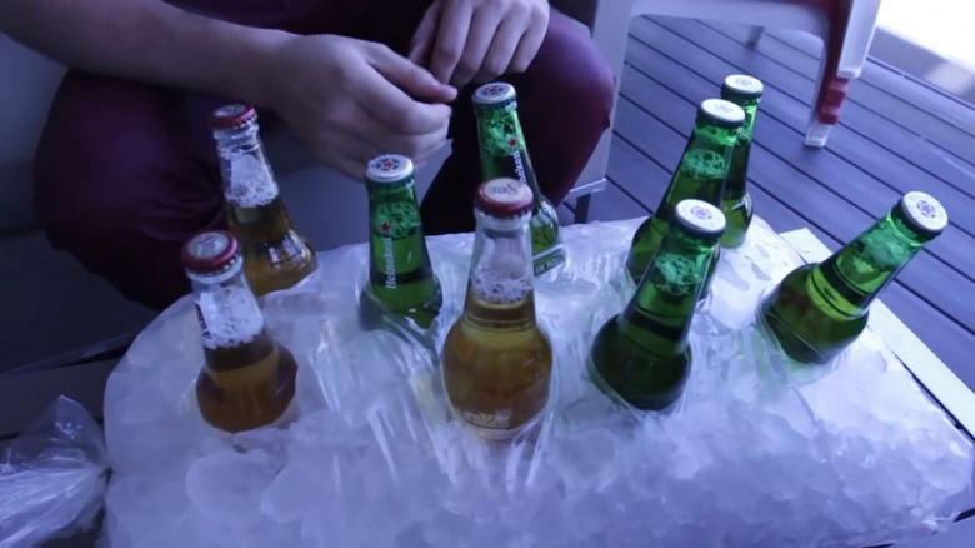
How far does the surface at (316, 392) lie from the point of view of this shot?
The depth is 65.5 centimeters.
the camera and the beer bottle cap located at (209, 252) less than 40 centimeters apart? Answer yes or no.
no
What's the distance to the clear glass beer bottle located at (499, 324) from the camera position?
I'd say 60.8 centimeters.
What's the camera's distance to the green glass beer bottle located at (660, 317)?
62.4 centimeters, roughly.
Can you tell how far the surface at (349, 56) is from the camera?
It's 72.6 centimeters away.
